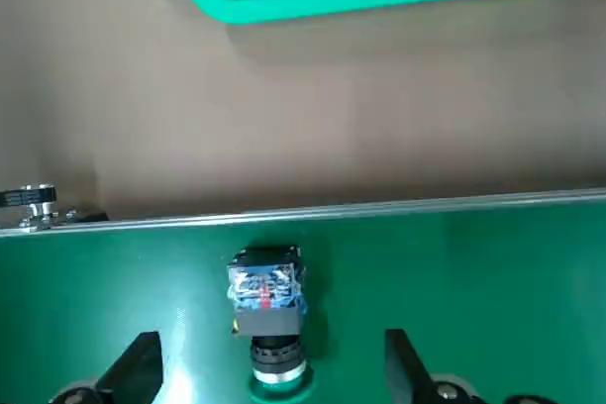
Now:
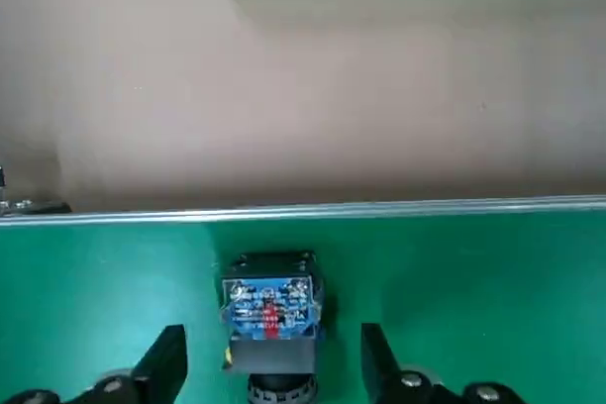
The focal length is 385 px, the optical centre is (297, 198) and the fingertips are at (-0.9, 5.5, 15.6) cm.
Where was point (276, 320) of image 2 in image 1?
[268, 296]
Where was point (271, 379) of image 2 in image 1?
[268, 340]
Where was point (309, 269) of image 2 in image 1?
[292, 258]
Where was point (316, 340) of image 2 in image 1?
[299, 309]
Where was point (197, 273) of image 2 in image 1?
[208, 264]
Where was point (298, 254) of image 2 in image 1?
[287, 247]
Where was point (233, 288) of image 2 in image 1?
[236, 274]
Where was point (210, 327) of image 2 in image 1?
[221, 303]
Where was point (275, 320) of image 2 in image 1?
[268, 296]
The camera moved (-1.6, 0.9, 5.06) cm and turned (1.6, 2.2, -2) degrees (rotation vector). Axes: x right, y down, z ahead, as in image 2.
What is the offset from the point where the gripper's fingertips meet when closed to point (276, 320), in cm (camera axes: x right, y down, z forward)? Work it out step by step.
Same point in image 1: (268, 296)
Lens distortion: small
With the camera's turn undone = (268, 296) rotated by (-1.6, -2.2, 2) degrees = (249, 307)
Disparity in x = 249 - 276 = -27 px
Pixels from centre = 249 - 297 = -48 px
Depth = (focal length × move right - pixels from centre × move ahead) / disparity = (385 × (-1.6) - (-48) × 5.06) / (-27) = (-616 - (-242.88)) / (-27) = -373.12 / (-27) = 13.8 cm
Right of the camera = (x - centre x) × depth / focal length = (276 - 297) × 13.8 / 385 = -0.8 cm
Down from the camera = (y - centre y) × depth / focal length = (320 - 198) × 13.8 / 385 = 4.4 cm
From the fingertips = (right, down, depth) - fingertips = (-0.8, 4.4, 13.8) - (-0.9, 5.5, 15.6) = (0.1, -1.1, -1.8) cm
Between the fingers? maybe
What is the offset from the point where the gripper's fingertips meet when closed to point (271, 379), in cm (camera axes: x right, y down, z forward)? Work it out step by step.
Same point in image 1: (268, 340)
Lens distortion: small
With the camera's turn undone = (268, 340) rotated by (-1.6, -2.2, 2) degrees = (247, 352)
Disparity in y = 352 - 379 = -27 px
Pixels from centre = 352 - 198 = 154 px
Depth = (focal length × move down - pixels from centre × move ahead) / disparity = (385 × 0.9 - 154 × 5.06) / (-27) = (346.5 - 779.24) / (-27) = -432.74 / (-27) = 16.0 cm
Right of the camera = (x - centre x) × depth / focal length = (271 - 297) × 16.0 / 385 = -1.1 cm
Down from the camera = (y - centre y) × depth / focal length = (379 - 198) × 16.0 / 385 = 7.5 cm
From the fingertips = (right, down, depth) - fingertips = (-1.1, 7.5, 16.0) - (-0.9, 5.5, 15.6) = (-0.2, 2.0, 0.4) cm
Between the fingers? no
